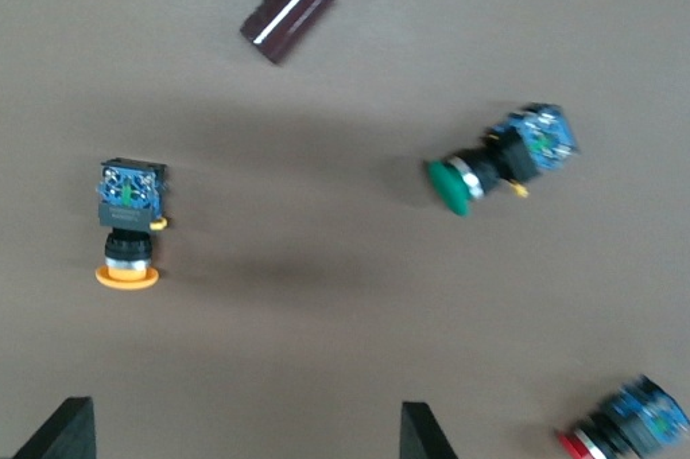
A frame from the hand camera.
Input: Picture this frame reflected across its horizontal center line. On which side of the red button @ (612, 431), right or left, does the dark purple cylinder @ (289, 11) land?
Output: left
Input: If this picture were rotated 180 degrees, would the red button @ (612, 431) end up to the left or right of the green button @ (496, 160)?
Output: left
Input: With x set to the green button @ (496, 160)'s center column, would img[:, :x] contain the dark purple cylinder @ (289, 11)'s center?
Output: yes
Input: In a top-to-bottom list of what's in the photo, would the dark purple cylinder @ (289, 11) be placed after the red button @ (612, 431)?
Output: no
